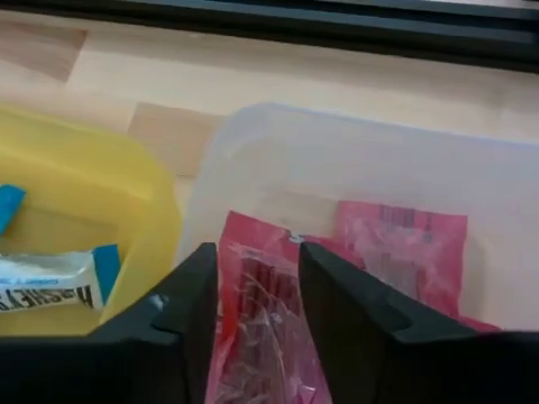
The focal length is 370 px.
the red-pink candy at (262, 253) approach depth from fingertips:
1.9 cm
